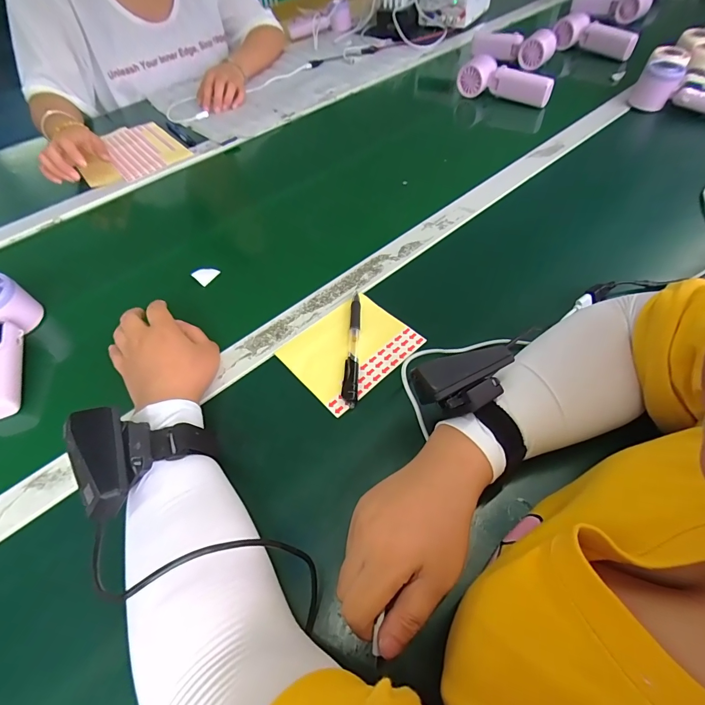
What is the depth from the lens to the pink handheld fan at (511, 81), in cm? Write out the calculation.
Edge pixels: (457, 74), (552, 87)
Physical span across the view ≈ 17.4 cm
Span in the image = √((552 − 457)² + (87 − 74)²) = 96 px
Focal length ≈ 370 px
Distance = focal length × physical span / span in the image = 370 × 17.4 / 96 = 67.1 cm
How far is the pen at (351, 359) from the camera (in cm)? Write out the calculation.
Edge pixels: (354, 295), (351, 409)
Physical span across the view ≈ 11.6 cm
Span in the image = √((354 − 351)² + (409 − 295)²) = 114 px
Distance = focal length × physical span / span in the image = 370 × 11.6 / 114 = 37.6 cm
